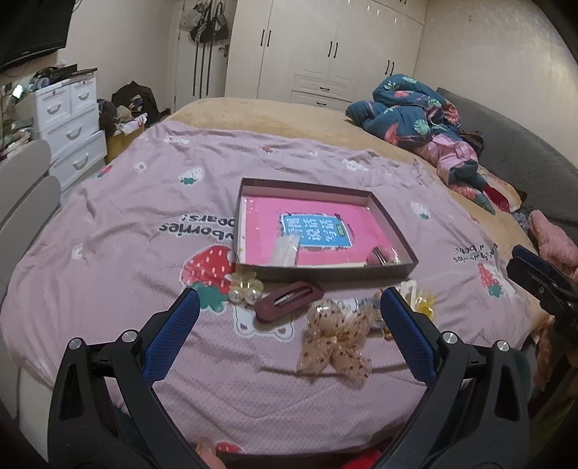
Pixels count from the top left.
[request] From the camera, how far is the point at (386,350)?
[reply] 243 millimetres
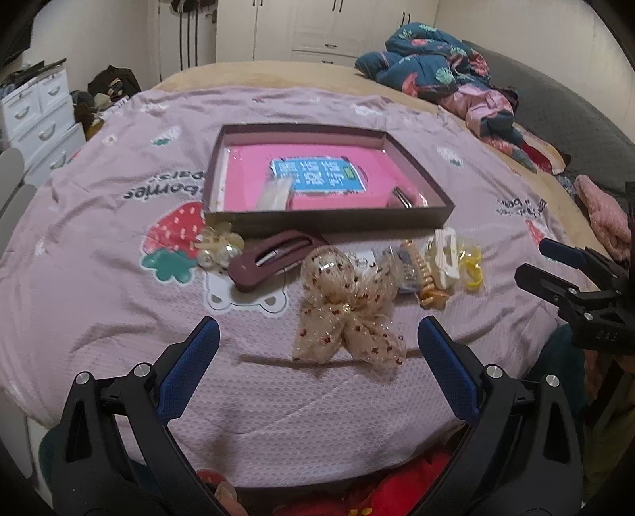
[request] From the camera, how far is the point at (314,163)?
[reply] 351 millimetres
